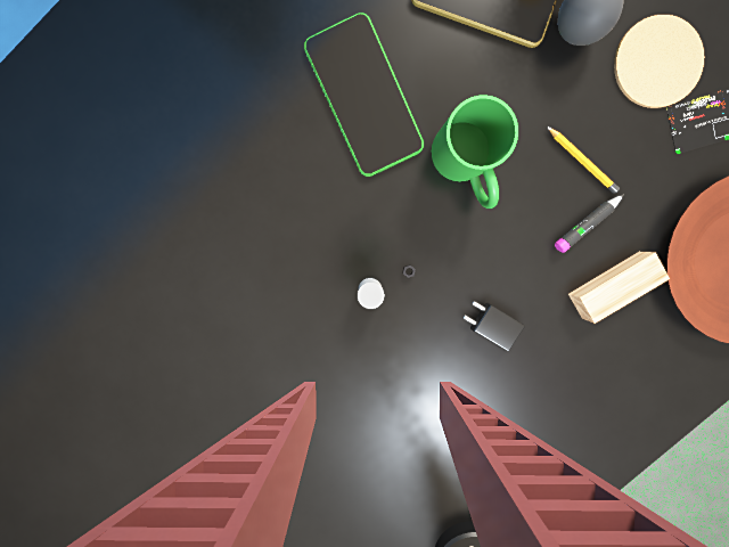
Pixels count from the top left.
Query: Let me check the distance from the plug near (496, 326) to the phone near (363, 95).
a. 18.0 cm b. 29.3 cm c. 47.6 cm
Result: b
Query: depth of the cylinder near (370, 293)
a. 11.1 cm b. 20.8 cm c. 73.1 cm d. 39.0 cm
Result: d
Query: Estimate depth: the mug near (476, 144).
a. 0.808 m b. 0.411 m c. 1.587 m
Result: b
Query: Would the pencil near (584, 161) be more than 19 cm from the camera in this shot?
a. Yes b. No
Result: a
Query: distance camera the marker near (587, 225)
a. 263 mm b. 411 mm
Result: b
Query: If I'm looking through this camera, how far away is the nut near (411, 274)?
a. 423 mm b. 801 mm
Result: a
